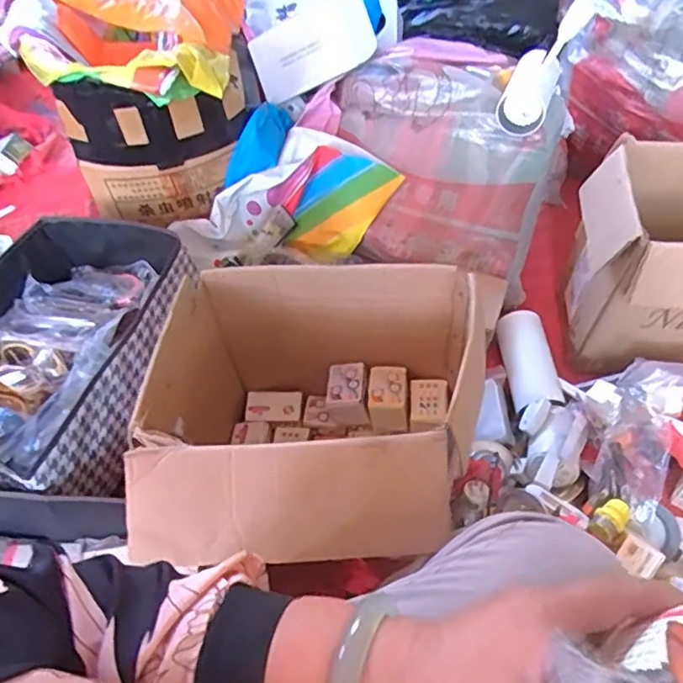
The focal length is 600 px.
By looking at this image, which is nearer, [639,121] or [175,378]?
[175,378]

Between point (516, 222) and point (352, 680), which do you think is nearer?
point (352, 680)

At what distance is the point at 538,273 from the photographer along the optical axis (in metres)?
1.190

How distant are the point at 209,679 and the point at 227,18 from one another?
1.141 metres

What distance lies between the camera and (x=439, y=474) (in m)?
0.551

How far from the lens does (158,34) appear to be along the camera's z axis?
105.2cm

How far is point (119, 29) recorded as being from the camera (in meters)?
1.074

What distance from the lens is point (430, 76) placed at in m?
1.039

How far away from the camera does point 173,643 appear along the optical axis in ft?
0.916

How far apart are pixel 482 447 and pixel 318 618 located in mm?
663

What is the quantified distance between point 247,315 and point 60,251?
1.535ft

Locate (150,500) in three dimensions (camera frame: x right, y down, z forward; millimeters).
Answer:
(-176, 146, 549)

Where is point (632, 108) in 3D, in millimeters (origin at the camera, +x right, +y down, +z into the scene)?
(543, -436, 1114)

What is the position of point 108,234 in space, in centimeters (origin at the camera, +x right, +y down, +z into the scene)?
(-39.5, -18.2, 101.2)

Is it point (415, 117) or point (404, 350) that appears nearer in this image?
point (404, 350)

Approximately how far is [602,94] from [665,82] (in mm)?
127

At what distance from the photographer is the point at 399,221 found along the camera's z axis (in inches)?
41.55

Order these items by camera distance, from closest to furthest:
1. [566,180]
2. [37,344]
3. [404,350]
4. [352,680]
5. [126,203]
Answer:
1. [352,680]
2. [404,350]
3. [37,344]
4. [126,203]
5. [566,180]

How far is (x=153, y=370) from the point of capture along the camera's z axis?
0.630 meters

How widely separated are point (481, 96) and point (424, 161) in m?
0.146

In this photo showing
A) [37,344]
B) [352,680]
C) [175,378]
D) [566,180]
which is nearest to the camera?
[352,680]

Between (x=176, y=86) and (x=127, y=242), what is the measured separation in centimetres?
26.8

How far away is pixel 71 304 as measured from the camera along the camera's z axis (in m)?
1.001
